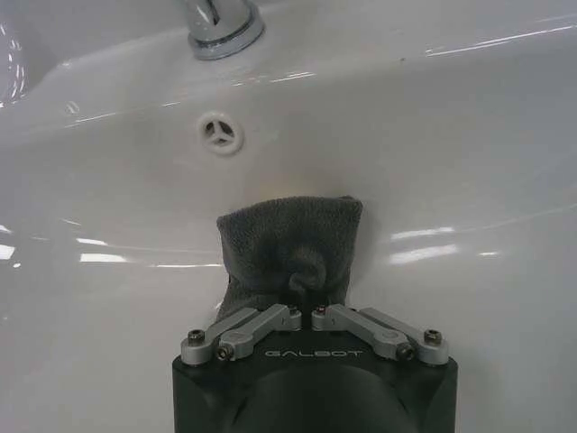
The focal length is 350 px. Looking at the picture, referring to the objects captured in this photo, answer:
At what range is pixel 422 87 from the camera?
16.2 cm

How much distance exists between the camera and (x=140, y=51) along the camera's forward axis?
254 millimetres

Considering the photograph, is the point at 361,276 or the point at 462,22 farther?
the point at 361,276

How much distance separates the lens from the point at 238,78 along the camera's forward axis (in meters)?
0.197

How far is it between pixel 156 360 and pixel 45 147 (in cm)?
16.4

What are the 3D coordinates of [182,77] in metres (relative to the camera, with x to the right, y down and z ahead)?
(-0.062, -0.087, 0.214)

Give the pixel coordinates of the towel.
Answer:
(290, 249)

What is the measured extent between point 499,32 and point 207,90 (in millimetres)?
147

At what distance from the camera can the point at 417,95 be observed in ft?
0.540

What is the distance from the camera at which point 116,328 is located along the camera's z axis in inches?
10.30

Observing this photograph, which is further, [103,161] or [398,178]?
[103,161]

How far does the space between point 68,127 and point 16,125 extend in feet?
0.174

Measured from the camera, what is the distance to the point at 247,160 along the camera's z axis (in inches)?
8.35

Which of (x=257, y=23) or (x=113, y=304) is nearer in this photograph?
(x=257, y=23)

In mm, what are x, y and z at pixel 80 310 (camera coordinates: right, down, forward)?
(-160, 73, 275)

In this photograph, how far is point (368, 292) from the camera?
0.225 metres

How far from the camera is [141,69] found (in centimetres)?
23.6

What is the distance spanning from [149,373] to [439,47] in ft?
0.849
